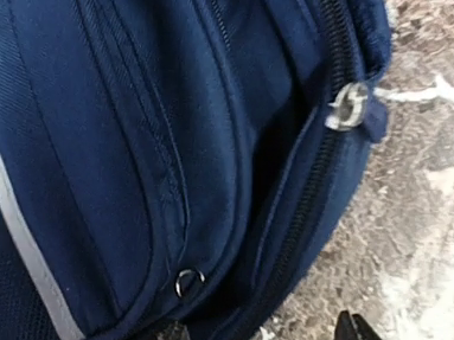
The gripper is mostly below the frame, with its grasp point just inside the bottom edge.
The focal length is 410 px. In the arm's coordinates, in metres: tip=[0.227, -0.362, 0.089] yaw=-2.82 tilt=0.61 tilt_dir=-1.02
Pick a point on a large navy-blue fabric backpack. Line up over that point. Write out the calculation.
Large navy-blue fabric backpack: pixel (138, 44)
Going straight down, the gripper lands at: (274, 310)
Gap right in the image ~ -0.038 m
Gap up in the image ~ 0.081 m
Image right, in the arm's axes = (cos(yaw), sin(yaw)) = (cos(-2.82), sin(-2.82)) = (-0.949, -0.316)
Image up, in the arm's axes = (-sin(yaw), cos(yaw)) = (0.316, -0.949)
Move = gap right * image right + gap up * image up = -0.038 * (-0.949, -0.316) + 0.081 * (0.316, -0.949) = (0.062, -0.065) m
New position = tip + move = (0.227, -0.362) + (0.062, -0.065) = (0.289, -0.427) m
Distance to move = sqrt(0.062**2 + (-0.065)**2) = 0.090 m
Lined up before moving (within 0.02 m)? 0.090 >= 0.02, so no
